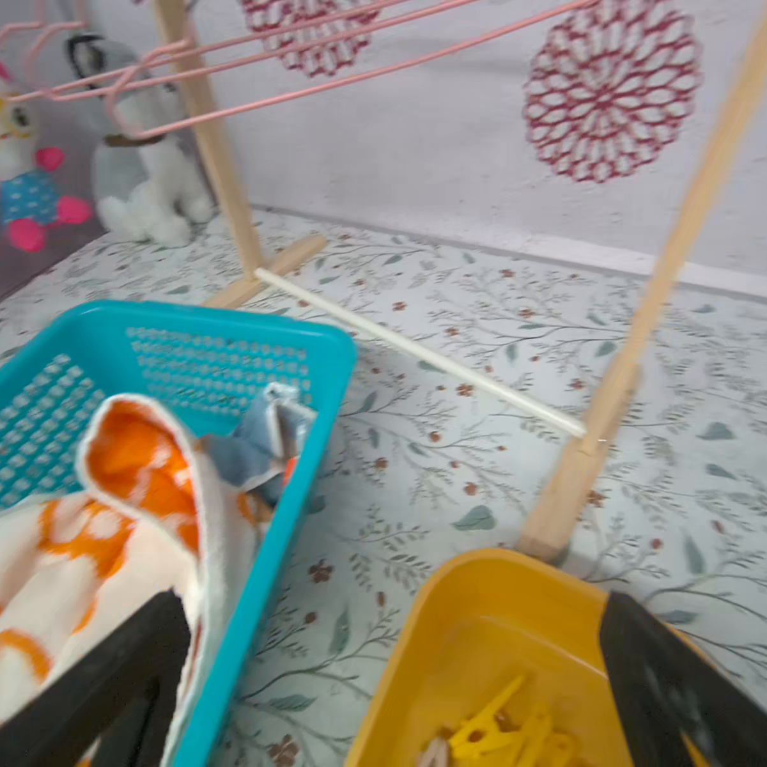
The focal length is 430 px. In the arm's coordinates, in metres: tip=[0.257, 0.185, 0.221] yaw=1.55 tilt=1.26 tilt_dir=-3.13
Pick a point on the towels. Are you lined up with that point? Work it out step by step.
Towels: pixel (71, 565)
Spot straight below the gripper: (433, 753)
Gap right in the image ≈ -0.184 m
Gap up in the image ≈ 0.063 m
Image right, in the arm's axes = (cos(yaw), sin(yaw)) = (cos(1.55), sin(1.55)) = (0.021, 1.000)
Image up, in the arm's axes = (-sin(yaw), cos(yaw)) = (-1.000, 0.021)
Move = gap right · image right + gap up · image up = -0.184 · (0.021, 1.000) + 0.063 · (-1.000, 0.021) = (-0.067, -0.183) m
Goal = tip + move = (0.257, 0.185) + (-0.067, -0.183) = (0.190, 0.002) m
Distance to move = √((-0.067)² + (-0.183)²) = 0.195 m
Lined up (within 0.02 m)? 0.195 ≥ 0.02, so no
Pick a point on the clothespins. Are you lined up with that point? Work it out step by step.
Clothespins: pixel (492, 741)
Spot straight below the gripper: (433, 753)
Gap right in the image ≈ 0.033 m
Gap up in the image ≈ 0.006 m
Image right, in the arm's axes = (cos(yaw), sin(yaw)) = (cos(1.55), sin(1.55)) = (0.021, 1.000)
Image up, in the arm's axes = (-sin(yaw), cos(yaw)) = (-1.000, 0.021)
Move = gap right · image right + gap up · image up = 0.033 · (0.021, 1.000) + 0.006 · (-1.000, 0.021) = (-0.005, 0.033) m
Goal = tip + move = (0.257, 0.185) + (-0.005, 0.033) = (0.252, 0.218) m
Distance to move = √((-0.005)² + 0.033²) = 0.033 m
Lined up (within 0.02 m)? 0.033 ≥ 0.02, so no
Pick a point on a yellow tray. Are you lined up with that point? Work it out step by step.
Yellow tray: pixel (482, 598)
Spot straight below the gripper: (433, 753)
Gap right in the image ≈ 0.037 m
Gap up in the image ≈ 0.071 m
Image right, in the arm's axes = (cos(yaw), sin(yaw)) = (cos(1.55), sin(1.55)) = (0.021, 1.000)
Image up, in the arm's axes = (-sin(yaw), cos(yaw)) = (-1.000, 0.021)
Move = gap right · image right + gap up · image up = 0.037 · (0.021, 1.000) + 0.071 · (-1.000, 0.021) = (-0.070, 0.038) m
Goal = tip + move = (0.257, 0.185) + (-0.070, 0.038) = (0.187, 0.223) m
Distance to move = √((-0.070)² + 0.038²) = 0.080 m
Lined up (within 0.02 m)? 0.080 ≥ 0.02, so no
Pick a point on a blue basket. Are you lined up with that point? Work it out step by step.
Blue basket: pixel (210, 318)
Spot straight below the gripper: (433, 753)
Gap right in the image ≈ -0.162 m
Gap up in the image ≈ 0.248 m
Image right, in the arm's axes = (cos(yaw), sin(yaw)) = (cos(1.55), sin(1.55)) = (0.021, 1.000)
Image up, in the arm's axes = (-sin(yaw), cos(yaw)) = (-1.000, 0.021)
Move = gap right · image right + gap up · image up = -0.162 · (0.021, 1.000) + 0.248 · (-1.000, 0.021) = (-0.251, -0.157) m
Goal = tip + move = (0.257, 0.185) + (-0.251, -0.157) = (0.006, 0.028) m
Distance to move = √((-0.251)² + (-0.157)²) = 0.296 m
Lined up (within 0.02 m)? 0.296 ≥ 0.02, so no
